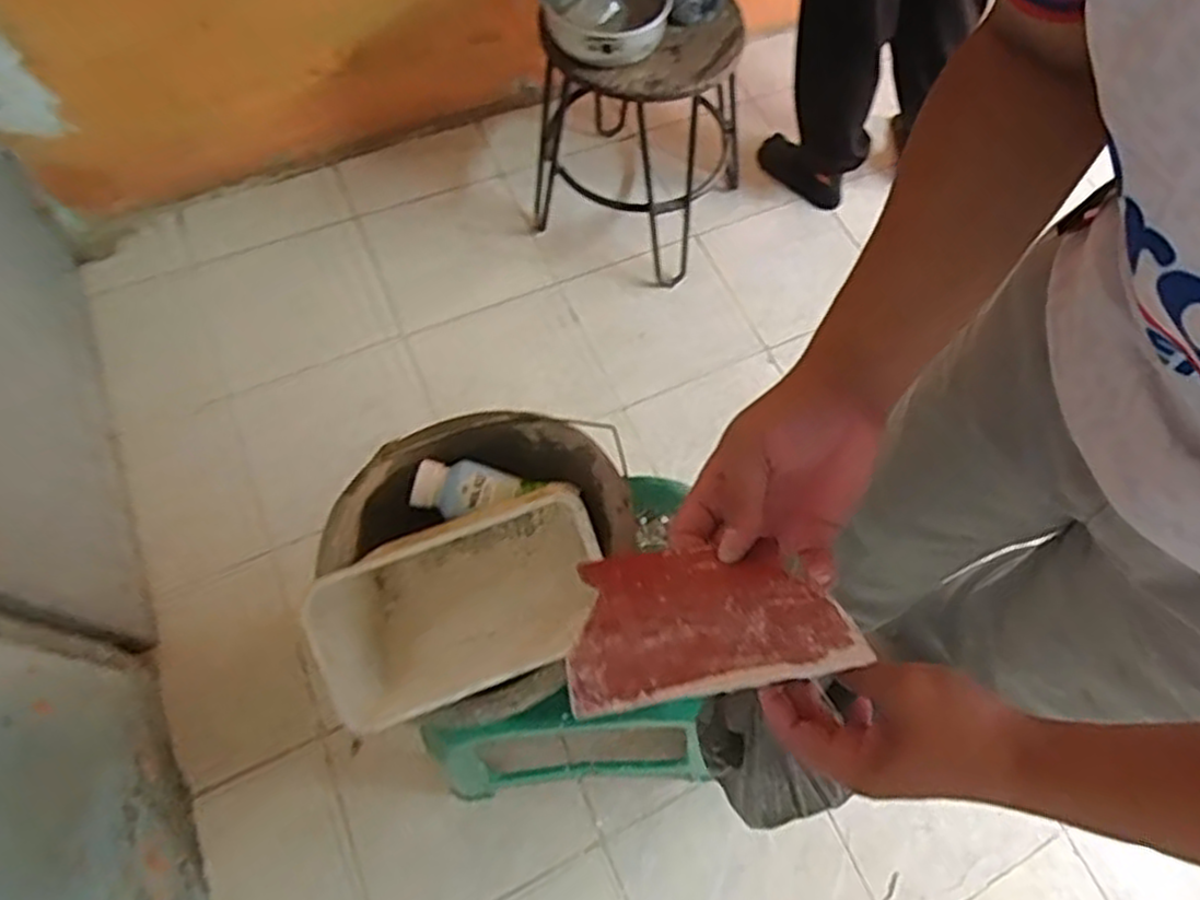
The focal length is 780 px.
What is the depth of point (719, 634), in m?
0.364
